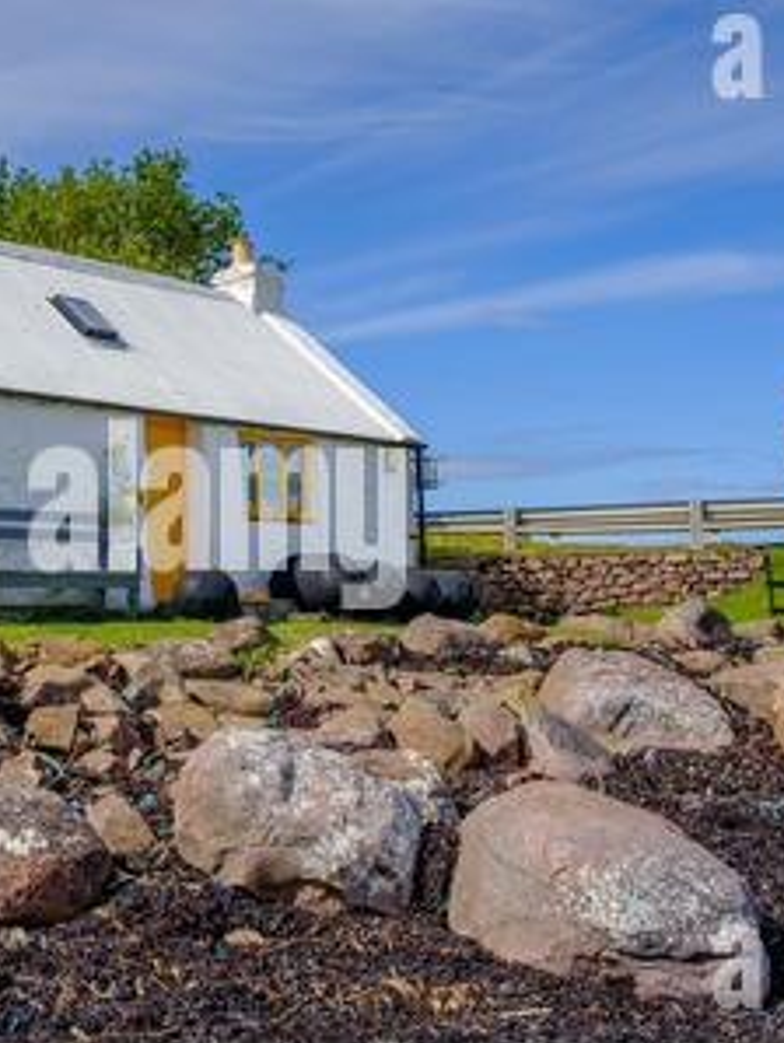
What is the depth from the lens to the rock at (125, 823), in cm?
585.5
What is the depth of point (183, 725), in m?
7.281
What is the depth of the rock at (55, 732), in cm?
709.8
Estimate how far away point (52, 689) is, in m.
7.594
